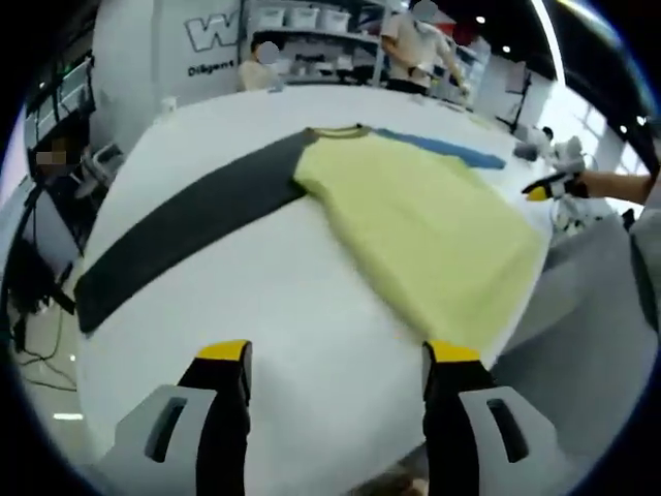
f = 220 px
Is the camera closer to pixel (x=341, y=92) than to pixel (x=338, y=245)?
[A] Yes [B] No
B
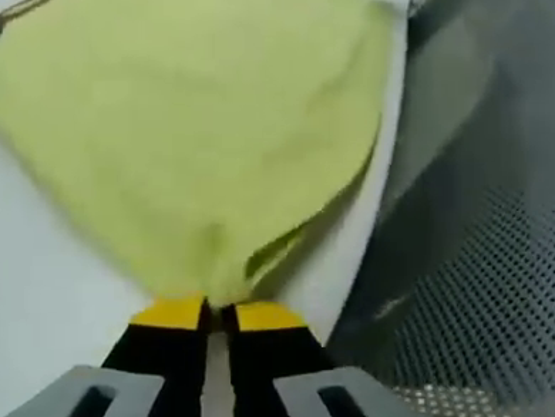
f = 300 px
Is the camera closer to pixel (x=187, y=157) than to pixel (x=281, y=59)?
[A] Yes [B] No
A
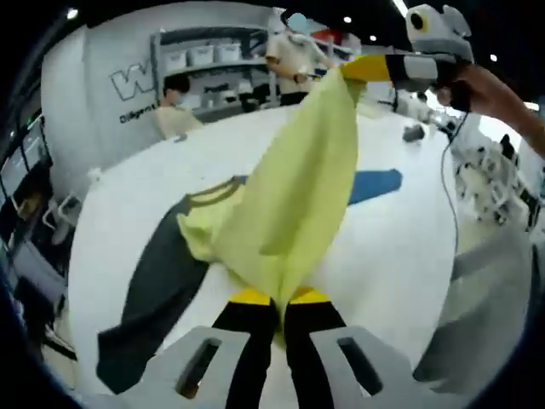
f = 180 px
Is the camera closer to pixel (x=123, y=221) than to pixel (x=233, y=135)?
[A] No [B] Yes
B
